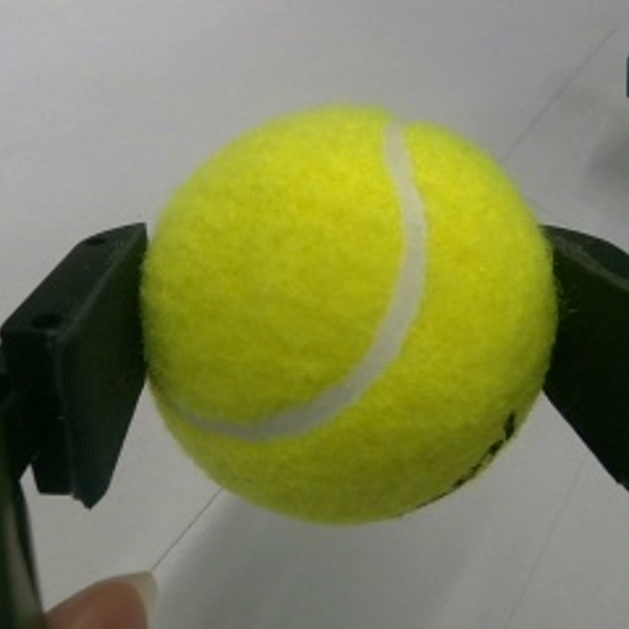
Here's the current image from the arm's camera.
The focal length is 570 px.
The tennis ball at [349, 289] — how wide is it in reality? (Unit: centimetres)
6.6 cm

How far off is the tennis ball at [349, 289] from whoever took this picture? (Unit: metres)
0.078 m

